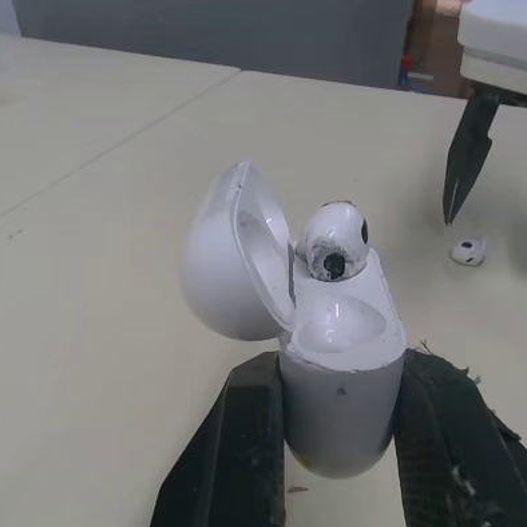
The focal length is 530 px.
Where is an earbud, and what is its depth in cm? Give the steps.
Location: (335, 240)
Endpoints: (333, 202), (333, 280)
Apparent size = 280 - 202 = 78 px
True size ≈ 1.3 cm
Depth = focal length * true size / apparent size = 530 * 1.3 / 78 = 8.8 cm
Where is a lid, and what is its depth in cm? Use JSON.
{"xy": [236, 273], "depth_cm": 8.1}
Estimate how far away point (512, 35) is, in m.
0.189
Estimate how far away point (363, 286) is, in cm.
8.7
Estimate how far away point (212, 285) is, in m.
0.083
